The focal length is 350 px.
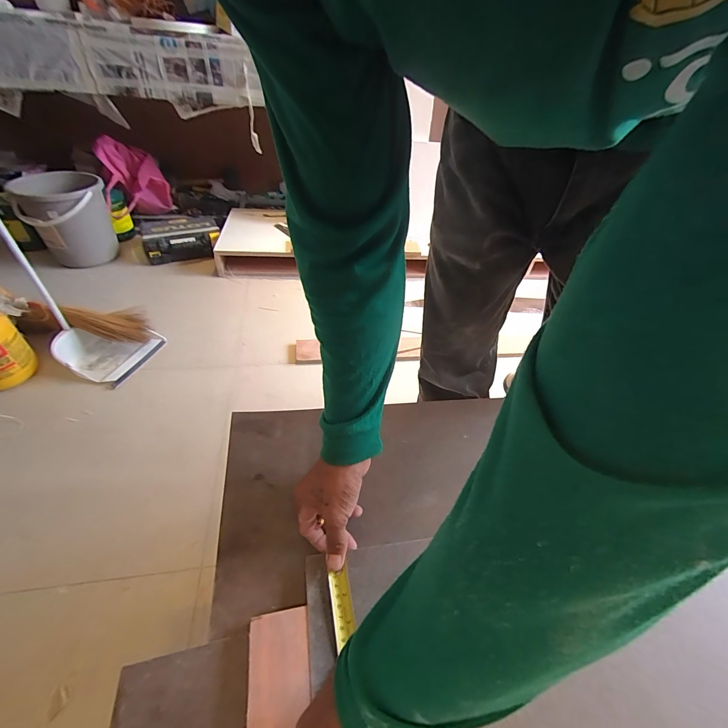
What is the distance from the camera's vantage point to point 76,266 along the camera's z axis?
4.552ft

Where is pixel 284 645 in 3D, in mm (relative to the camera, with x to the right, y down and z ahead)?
(-83, 294, 366)

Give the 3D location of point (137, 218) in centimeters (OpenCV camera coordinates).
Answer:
(-104.9, -67.1, 162.4)

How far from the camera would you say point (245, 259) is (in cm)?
151.3

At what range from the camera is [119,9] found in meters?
1.251

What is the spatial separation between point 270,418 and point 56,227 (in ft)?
4.447

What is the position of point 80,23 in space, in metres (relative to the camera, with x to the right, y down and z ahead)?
(-0.922, -1.109, 1.142)

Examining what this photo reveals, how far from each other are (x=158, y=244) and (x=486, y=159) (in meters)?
1.476

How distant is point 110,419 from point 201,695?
0.826 meters

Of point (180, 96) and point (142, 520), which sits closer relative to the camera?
point (142, 520)

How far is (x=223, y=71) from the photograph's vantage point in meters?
1.279

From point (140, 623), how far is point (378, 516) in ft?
1.695

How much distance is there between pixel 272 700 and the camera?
0.334 m

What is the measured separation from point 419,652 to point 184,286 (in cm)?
148.7

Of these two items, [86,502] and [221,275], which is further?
[221,275]

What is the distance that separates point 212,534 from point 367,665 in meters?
0.636

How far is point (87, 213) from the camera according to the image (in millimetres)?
1325

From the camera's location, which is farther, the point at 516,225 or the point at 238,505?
the point at 238,505

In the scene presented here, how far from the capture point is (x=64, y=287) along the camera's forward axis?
1.310 meters

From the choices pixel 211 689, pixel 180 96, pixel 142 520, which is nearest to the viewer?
pixel 211 689

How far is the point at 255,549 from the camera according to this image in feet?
1.448

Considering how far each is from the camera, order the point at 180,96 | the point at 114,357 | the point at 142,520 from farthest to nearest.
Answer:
the point at 180,96, the point at 114,357, the point at 142,520

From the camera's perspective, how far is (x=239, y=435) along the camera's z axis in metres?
0.533
